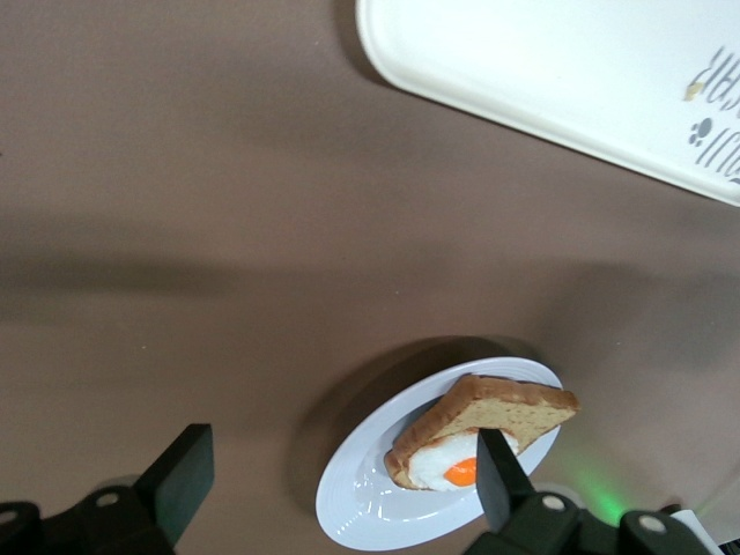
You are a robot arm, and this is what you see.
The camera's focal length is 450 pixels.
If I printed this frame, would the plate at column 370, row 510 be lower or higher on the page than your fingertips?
lower
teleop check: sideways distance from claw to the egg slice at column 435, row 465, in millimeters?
right 57 millimeters
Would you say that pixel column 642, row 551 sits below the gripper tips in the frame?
yes
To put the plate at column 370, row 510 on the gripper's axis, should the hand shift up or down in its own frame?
down
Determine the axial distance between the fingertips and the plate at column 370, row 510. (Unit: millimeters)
192 millimeters
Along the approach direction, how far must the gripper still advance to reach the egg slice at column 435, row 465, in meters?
0.171 meters
